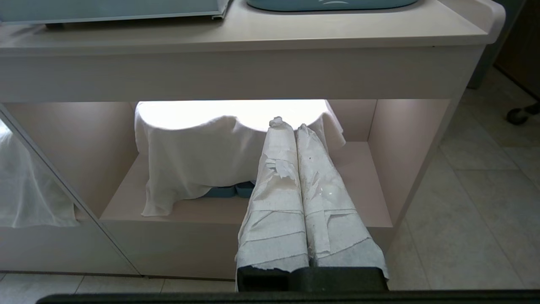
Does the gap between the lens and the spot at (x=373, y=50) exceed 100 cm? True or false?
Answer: False
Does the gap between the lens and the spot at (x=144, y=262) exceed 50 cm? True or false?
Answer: True
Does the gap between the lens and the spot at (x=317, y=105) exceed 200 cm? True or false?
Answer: False
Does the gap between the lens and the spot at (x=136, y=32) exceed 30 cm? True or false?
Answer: True
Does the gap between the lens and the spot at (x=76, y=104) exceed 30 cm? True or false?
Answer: True
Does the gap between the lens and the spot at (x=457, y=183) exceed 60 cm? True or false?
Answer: True
